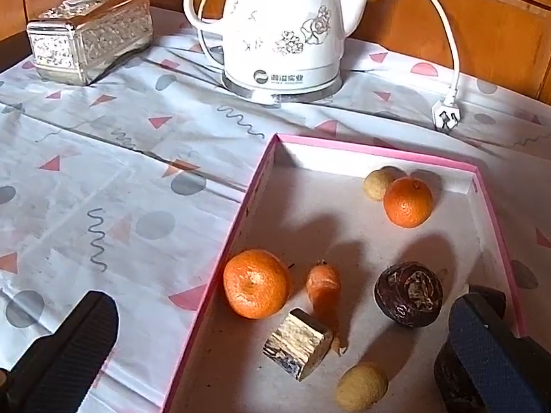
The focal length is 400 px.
Measure the width of the orange @ (255, 275) from the image.
Options: 19mm | 37mm

37mm

Is the dark round fruit @ (410, 296) or the white kettle the nearer one?
Options: the white kettle | the dark round fruit

the dark round fruit

